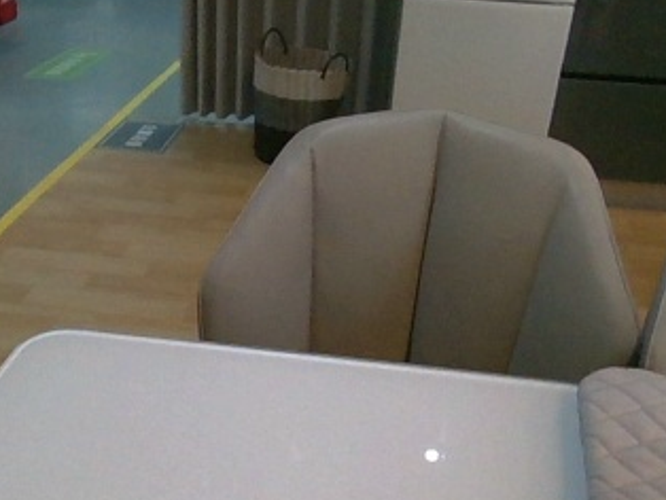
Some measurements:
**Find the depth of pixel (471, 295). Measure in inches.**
The camera is 36.1 inches from pixel (471, 295).

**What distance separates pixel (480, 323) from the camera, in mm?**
Depth: 922 millimetres.

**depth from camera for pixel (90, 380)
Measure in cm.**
Its depth is about 76.1 centimetres.

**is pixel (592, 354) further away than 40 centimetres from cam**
Yes.

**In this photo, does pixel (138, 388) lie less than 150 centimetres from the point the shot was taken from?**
Yes.

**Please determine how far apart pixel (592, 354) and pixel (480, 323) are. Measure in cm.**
~12.1 centimetres

